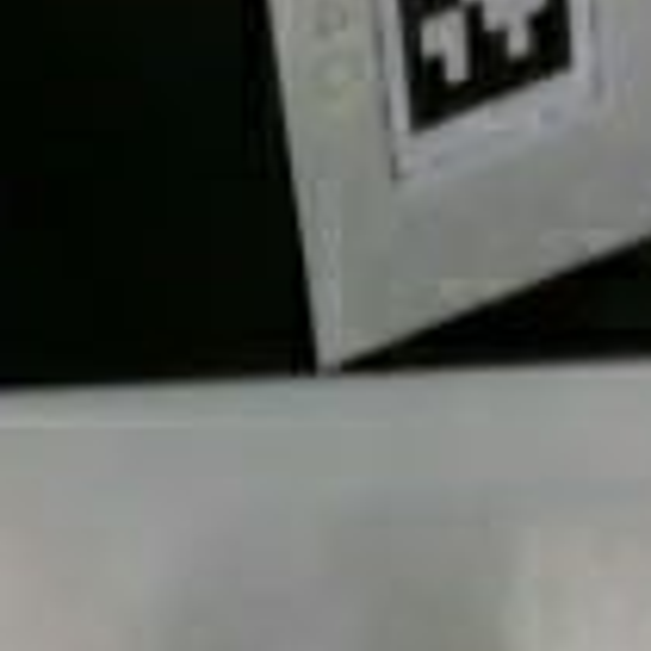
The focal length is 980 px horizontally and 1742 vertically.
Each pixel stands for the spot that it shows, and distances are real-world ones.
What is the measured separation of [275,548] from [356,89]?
0.06 meters

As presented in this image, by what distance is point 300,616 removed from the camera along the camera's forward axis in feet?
0.23

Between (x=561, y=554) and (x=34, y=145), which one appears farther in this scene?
(x=34, y=145)

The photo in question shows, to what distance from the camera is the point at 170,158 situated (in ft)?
0.43

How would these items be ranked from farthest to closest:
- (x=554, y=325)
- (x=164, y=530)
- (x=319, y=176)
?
(x=554, y=325) → (x=319, y=176) → (x=164, y=530)

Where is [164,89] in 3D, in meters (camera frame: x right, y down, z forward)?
(-0.021, -0.018, 0.129)

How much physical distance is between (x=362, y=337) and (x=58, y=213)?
4.2 cm

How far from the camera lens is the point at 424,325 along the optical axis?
125mm

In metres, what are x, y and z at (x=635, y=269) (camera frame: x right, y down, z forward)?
(0.043, -0.004, 0.140)

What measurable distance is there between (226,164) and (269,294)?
12mm

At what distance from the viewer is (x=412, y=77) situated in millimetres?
119

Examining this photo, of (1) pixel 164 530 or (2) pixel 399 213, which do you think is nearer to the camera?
(1) pixel 164 530

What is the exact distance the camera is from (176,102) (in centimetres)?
13.0

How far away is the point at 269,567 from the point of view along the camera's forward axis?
7.0 cm

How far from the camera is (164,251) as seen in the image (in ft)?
0.44

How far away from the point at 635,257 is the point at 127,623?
92mm

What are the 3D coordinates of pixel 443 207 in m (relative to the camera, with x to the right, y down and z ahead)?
(0.014, -0.008, 0.123)

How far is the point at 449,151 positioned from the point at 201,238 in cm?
3.5

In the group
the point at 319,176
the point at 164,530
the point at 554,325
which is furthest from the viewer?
the point at 554,325

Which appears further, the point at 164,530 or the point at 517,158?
the point at 517,158

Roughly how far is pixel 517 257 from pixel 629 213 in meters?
0.01

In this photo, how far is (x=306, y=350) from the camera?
137 millimetres

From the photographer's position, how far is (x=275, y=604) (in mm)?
70
